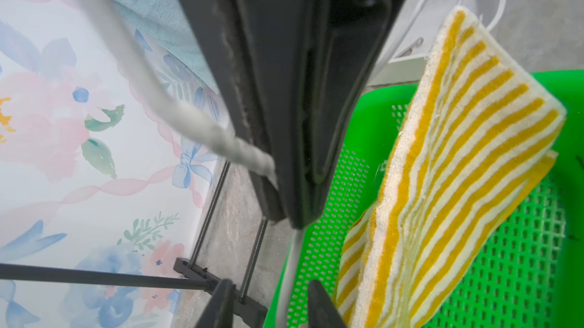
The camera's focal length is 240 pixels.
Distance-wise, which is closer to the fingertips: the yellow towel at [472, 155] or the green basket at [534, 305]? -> The yellow towel.
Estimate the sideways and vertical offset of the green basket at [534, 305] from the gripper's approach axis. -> 0.232 m to the right, 0.123 m down.
